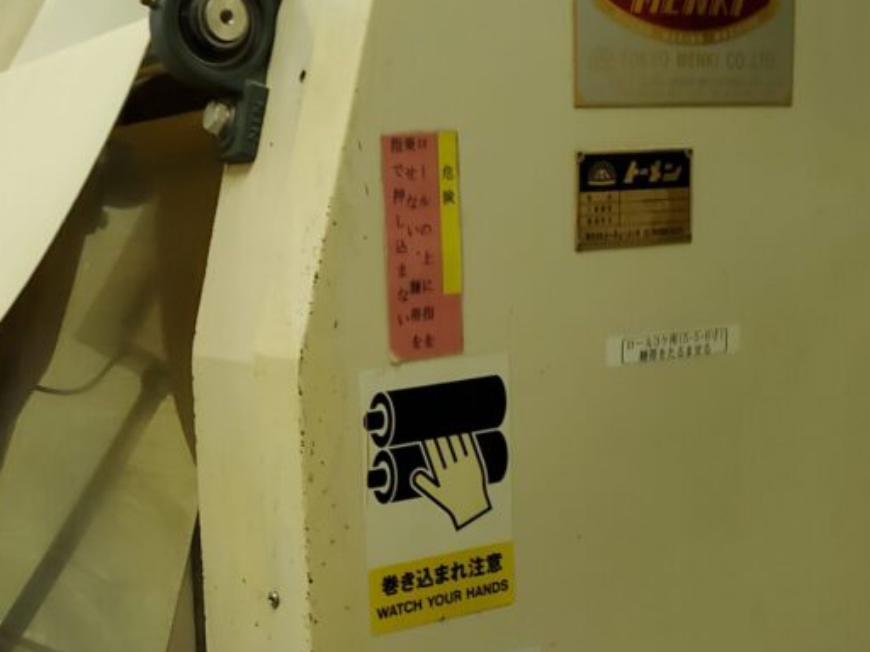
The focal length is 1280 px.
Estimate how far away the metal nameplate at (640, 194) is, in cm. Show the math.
Endpoints: (575, 200), (693, 200)
True size ~ 7.1 cm
Apparent size = 693 - 575 = 118 px
Distance from the camera = focal length * true size / apparent size = 1280 * 7.1 / 118 = 77.0 cm
